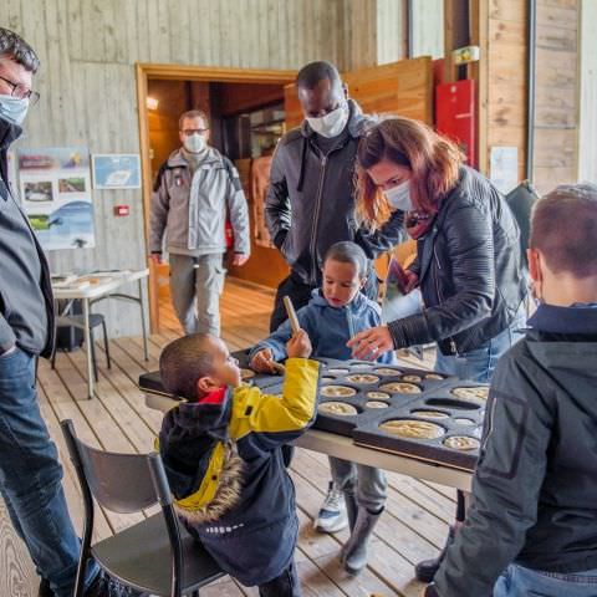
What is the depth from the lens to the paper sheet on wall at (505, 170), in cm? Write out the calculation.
Opposite edges: (504, 146), (504, 194)
True size across the line of sight: about 33.9 cm
Apparent size = 194 - 146 = 48 px
Focal length: about 710 px
Depth = focal length * true size / apparent size = 710 * 33.9 / 48 = 501.4 cm
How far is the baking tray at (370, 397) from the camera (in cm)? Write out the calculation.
Opposite edges: (321, 372), (447, 379)
True size across the line of sight: about 31.9 cm
Apparent size = sqrt((447 - 321)^2 + (379 - 372)^2) = 126 px
Depth = focal length * true size / apparent size = 710 * 31.9 / 126 = 179.8 cm
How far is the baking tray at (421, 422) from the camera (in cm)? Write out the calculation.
Opposite edges: (354, 429), (477, 458)
True size across the line of sight: about 26.8 cm
Apparent size = sqrt((477 - 354)^2 + (458 - 429)^2) = 126 px
Depth = focal length * true size / apparent size = 710 * 26.8 / 126 = 151.0 cm
